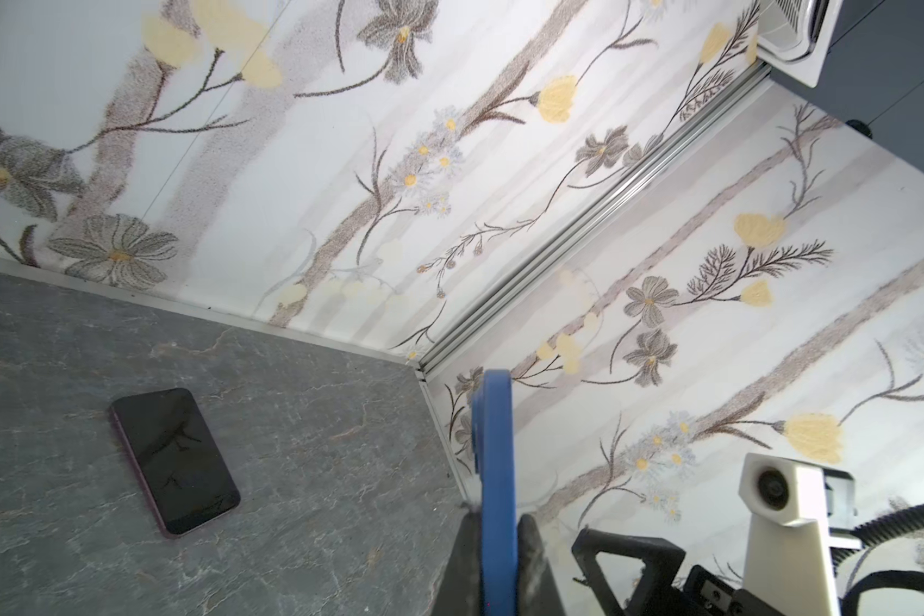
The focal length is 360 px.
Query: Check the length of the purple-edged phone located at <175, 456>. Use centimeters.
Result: It's about 14.2cm long.
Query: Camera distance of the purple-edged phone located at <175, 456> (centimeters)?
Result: The purple-edged phone located at <175, 456> sits about 37.6cm away.
